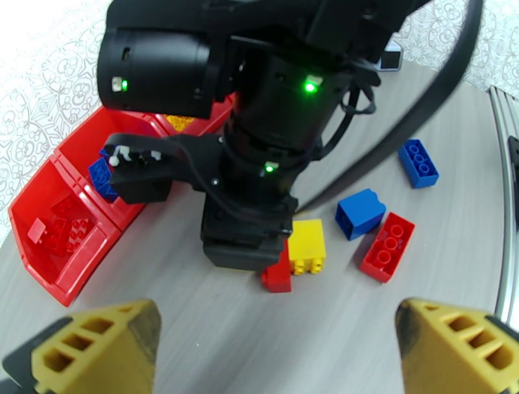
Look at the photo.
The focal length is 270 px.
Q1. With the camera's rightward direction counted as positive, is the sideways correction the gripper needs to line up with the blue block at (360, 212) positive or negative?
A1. positive

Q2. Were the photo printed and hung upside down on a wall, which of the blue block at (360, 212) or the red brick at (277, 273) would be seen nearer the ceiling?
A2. the red brick

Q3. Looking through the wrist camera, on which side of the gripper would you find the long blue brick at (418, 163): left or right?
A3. right

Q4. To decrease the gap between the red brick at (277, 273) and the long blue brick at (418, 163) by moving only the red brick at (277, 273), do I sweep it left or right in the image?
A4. right

